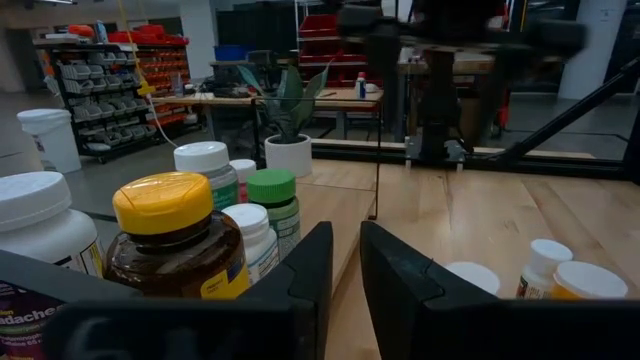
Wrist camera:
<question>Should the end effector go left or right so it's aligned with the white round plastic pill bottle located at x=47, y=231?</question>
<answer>Easy: left.</answer>
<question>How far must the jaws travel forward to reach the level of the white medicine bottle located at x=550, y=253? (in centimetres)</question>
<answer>Roughly 16.2 cm ahead of the tips.</answer>
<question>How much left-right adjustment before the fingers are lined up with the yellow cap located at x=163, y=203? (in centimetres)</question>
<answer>8.5 cm left or so.</answer>
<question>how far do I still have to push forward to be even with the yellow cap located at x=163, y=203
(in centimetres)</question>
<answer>4.2 cm ahead.</answer>
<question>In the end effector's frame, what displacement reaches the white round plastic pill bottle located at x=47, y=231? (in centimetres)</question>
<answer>The gripper should go 17.4 cm left, 3.7 cm down and 7.2 cm forward.</answer>
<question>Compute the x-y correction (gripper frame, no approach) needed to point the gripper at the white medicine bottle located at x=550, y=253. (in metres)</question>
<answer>To line the gripper up with the white medicine bottle located at x=550, y=253 in its own frame, it should move 0.201 m right and 0.108 m down.</answer>
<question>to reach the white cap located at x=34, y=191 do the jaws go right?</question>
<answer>No</answer>
